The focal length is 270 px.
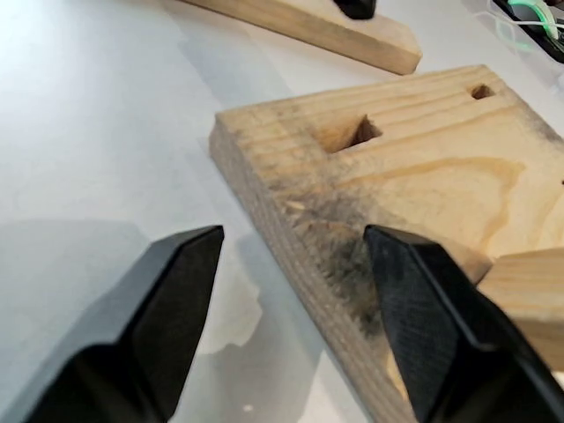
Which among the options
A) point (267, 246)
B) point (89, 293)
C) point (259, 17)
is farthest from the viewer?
point (259, 17)

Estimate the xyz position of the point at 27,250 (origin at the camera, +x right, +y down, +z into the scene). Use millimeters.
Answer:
(-87, 9, 89)

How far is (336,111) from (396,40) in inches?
5.56

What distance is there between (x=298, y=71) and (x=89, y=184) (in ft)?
0.50

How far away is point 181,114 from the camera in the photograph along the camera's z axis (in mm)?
136

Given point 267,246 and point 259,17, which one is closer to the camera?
point 267,246

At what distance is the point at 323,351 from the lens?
10.7cm

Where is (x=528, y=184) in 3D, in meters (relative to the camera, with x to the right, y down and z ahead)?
(0.138, -0.023, 0.152)

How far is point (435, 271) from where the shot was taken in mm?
62

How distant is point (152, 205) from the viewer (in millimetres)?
110

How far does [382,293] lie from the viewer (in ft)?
0.27

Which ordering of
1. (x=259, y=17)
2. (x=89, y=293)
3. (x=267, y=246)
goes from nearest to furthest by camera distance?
(x=89, y=293) < (x=267, y=246) < (x=259, y=17)

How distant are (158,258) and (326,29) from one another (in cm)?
21.5

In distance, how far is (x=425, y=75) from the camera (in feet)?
0.56

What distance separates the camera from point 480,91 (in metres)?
0.20

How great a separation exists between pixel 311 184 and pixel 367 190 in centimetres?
2.5

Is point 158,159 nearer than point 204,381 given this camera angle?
No

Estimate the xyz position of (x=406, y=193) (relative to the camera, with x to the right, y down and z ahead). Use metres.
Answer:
(0.054, -0.014, 0.120)

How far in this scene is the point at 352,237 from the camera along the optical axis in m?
0.10

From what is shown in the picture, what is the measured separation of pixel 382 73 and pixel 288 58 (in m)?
0.09

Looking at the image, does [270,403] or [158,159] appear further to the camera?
[158,159]

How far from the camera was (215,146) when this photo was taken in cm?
12.3

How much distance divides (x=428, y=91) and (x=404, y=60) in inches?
3.37
